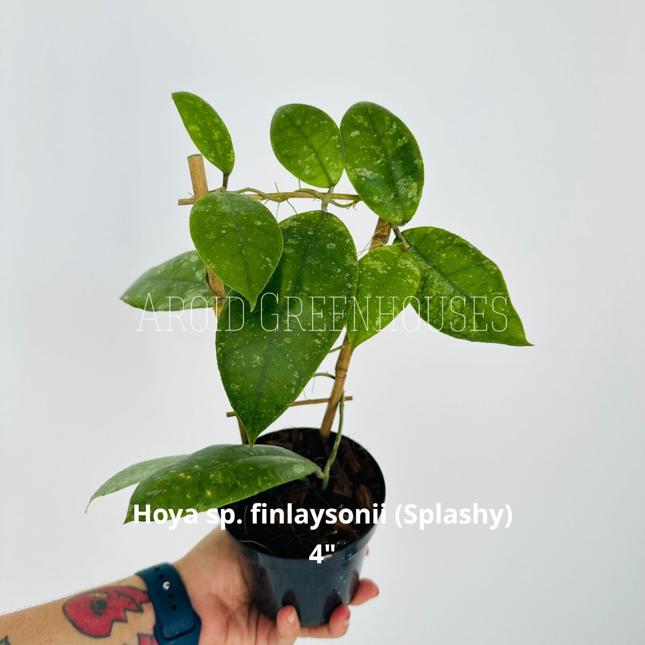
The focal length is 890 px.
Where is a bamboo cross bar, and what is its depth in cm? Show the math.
Location: (280, 197)
Edge pixels: (177, 201), (357, 196)
Size in the image = sqrt((357 - 177)**2 + (201 - 196)**2) = 180 px
Physical size ~ 11.0 cm
Depth = focal length * physical size / size in the image = 890 * 11.0 / 180 = 54.4 cm
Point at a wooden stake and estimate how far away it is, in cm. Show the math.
Location: (345, 349)
Edge pixels: (323, 438), (384, 219)
Size in the image = sqrt((384 - 323)**2 + (438 - 219)**2) = 227 px
Physical size ~ 15.9 cm
Depth = focal length * physical size / size in the image = 890 * 15.9 / 227 = 62.3 cm
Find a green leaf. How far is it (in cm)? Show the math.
Location: (291, 344)
Edge pixels: (242, 423), (337, 218)
Size in the image = sqrt((337 - 242)**2 + (423 - 218)**2) = 226 px
Physical size ~ 12.6 cm
Depth = focal length * physical size / size in the image = 890 * 12.6 / 226 = 49.6 cm
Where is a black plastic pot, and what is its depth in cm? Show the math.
Location: (307, 573)
Edge pixels: (260, 609), (384, 499)
Size in the image = sqrt((384 - 260)**2 + (609 - 499)**2) = 166 px
Physical size ~ 12.5 cm
Depth = focal length * physical size / size in the image = 890 * 12.5 / 166 = 67.0 cm
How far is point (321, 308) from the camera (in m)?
0.494
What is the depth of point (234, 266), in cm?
46.7
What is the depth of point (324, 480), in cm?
67.2
